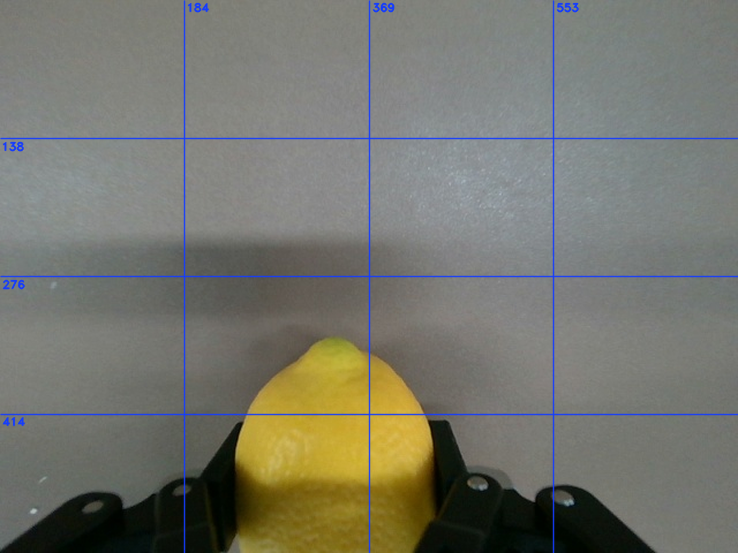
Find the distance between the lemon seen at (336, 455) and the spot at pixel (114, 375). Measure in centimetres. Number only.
10.9

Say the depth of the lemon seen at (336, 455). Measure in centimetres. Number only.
12.4

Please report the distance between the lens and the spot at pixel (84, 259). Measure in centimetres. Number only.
17.2

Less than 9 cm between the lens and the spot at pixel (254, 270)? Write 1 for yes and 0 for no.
0

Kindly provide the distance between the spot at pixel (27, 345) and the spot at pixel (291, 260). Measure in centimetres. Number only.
11.2

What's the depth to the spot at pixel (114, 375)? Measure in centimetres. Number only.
17.8

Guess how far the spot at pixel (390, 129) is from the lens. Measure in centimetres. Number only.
16.5

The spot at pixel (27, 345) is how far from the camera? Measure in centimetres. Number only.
17.7

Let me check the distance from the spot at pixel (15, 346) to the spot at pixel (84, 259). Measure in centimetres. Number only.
4.6

